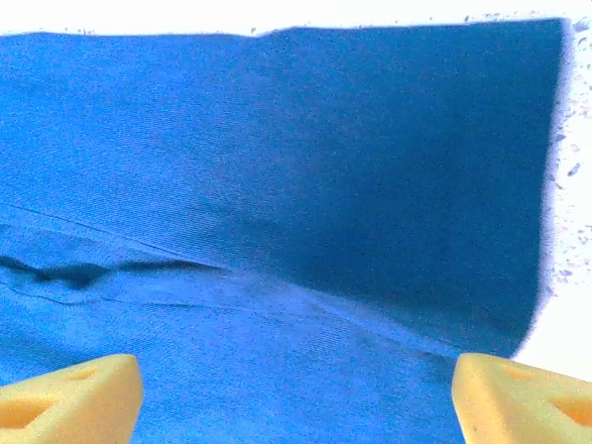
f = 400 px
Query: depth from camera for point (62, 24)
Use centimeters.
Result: The camera is 17.9 centimeters from point (62, 24).
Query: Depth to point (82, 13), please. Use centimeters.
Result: Estimated at 17.5 centimeters.
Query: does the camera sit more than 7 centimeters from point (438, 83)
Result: Yes.
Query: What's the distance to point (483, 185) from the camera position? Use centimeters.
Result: 12.9 centimeters, roughly.
